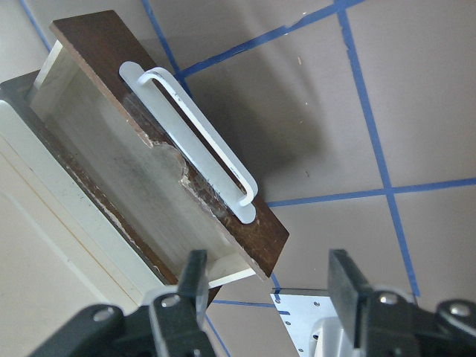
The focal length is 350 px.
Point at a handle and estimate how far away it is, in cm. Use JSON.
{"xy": [137, 79], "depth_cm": 32.9}
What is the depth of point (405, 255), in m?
0.495
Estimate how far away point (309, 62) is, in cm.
40.7
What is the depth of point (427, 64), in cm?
35.7
